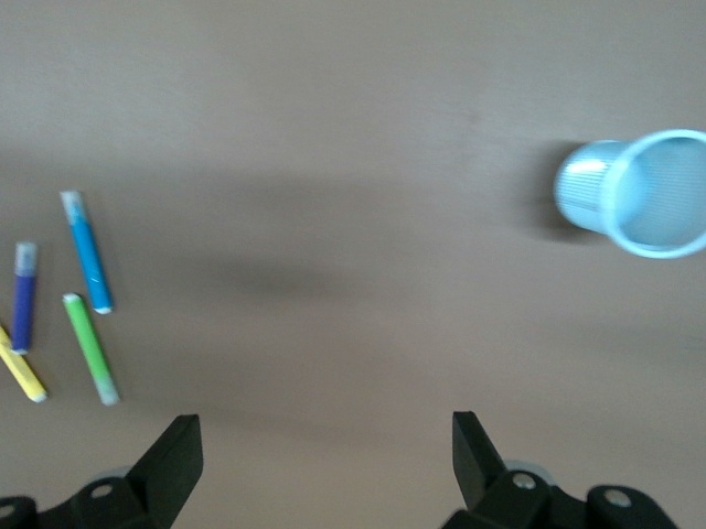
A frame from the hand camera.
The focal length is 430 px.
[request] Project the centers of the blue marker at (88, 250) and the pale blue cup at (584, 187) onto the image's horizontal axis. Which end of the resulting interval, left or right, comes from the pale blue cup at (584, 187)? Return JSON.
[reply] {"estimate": "right"}
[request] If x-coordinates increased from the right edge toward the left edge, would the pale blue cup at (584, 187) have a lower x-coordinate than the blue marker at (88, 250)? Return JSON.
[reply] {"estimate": "yes"}
